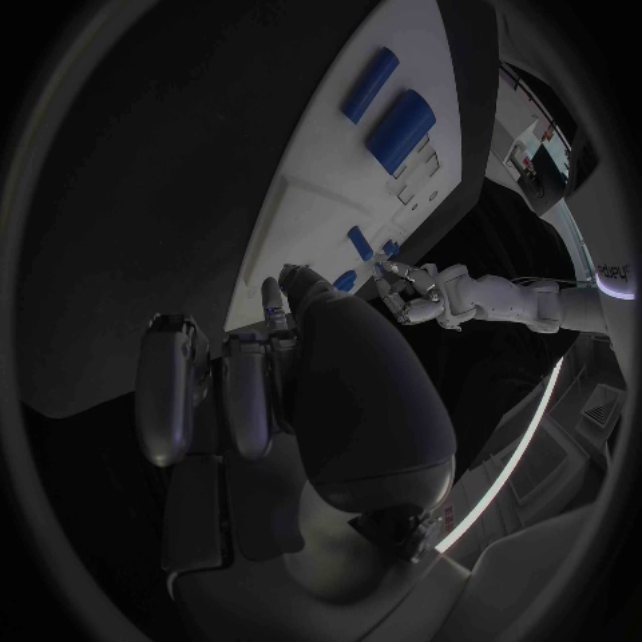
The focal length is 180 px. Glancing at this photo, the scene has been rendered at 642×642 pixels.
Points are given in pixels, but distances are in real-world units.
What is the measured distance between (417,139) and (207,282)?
222 mm

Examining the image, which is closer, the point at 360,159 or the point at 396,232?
the point at 360,159

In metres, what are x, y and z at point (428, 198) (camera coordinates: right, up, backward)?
(0.202, 0.177, -0.261)

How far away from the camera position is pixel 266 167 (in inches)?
4.42

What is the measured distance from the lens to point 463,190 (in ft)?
1.086

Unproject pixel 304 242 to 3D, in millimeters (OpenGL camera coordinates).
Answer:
(-13, 64, -180)

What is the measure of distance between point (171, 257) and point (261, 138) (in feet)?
0.338

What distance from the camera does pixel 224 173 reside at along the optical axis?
0.097 m

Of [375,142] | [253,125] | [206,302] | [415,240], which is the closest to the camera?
[253,125]

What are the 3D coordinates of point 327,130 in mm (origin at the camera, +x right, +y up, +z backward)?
(7, 112, -104)

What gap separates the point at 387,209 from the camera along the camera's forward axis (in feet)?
0.768

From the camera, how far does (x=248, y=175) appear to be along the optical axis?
0.109m

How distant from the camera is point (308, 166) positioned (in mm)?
123

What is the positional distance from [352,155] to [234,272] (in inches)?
5.87

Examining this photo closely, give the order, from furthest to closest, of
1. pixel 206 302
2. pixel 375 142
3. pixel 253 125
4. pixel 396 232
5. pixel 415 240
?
pixel 415 240, pixel 396 232, pixel 206 302, pixel 375 142, pixel 253 125

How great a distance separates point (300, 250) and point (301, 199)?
58 millimetres

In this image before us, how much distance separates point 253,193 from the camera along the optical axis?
0.123 m

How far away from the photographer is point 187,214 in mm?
102

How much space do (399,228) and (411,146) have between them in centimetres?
21.2

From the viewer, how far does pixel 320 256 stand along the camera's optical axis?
0.724ft

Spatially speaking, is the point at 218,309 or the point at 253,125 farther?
the point at 218,309

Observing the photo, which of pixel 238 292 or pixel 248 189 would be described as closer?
pixel 248 189

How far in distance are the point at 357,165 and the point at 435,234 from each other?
0.547 m
